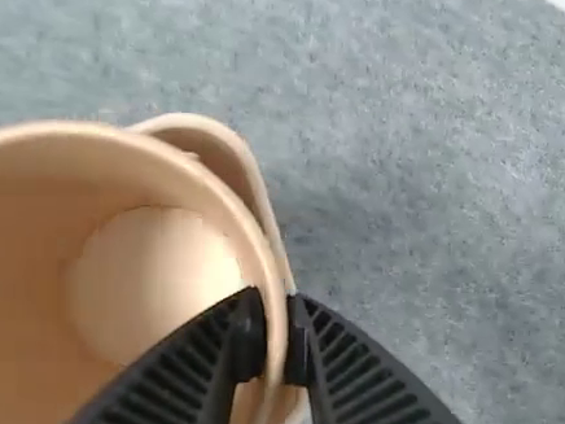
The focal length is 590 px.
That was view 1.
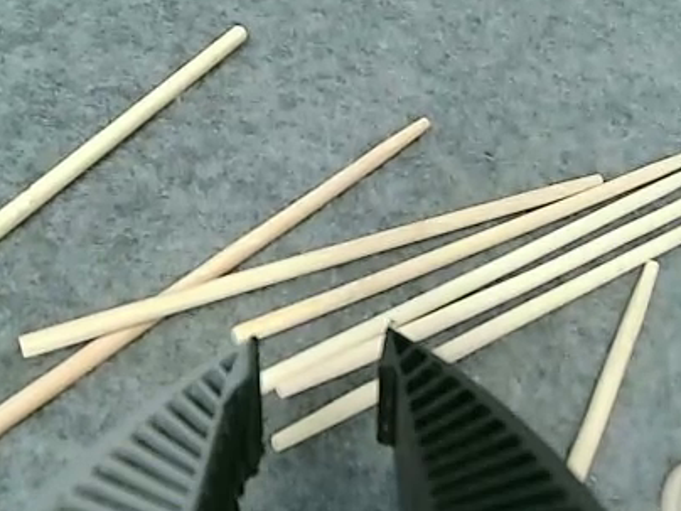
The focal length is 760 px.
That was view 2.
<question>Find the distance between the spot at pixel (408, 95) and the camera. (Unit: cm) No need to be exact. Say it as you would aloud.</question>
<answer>Twenty-two centimetres</answer>
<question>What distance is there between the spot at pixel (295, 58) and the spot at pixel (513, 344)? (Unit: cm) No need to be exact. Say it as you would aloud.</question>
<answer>Ten centimetres</answer>
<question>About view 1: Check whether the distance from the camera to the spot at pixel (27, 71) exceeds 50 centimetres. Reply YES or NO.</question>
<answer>NO</answer>
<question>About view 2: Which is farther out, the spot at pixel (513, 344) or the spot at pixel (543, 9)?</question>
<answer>The spot at pixel (543, 9)</answer>
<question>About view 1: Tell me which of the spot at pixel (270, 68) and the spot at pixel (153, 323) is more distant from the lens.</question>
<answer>The spot at pixel (270, 68)</answer>
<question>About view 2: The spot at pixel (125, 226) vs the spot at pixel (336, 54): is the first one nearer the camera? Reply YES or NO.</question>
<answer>YES</answer>
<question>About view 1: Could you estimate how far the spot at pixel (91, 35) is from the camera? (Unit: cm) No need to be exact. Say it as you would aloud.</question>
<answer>Thirty-two centimetres</answer>
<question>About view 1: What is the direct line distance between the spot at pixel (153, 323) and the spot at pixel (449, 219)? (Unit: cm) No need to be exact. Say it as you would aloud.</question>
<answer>Seventeen centimetres</answer>
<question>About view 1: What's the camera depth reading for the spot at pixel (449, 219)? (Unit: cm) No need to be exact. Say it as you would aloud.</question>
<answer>Thirty centimetres</answer>
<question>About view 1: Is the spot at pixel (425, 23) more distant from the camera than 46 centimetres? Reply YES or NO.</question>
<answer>NO</answer>
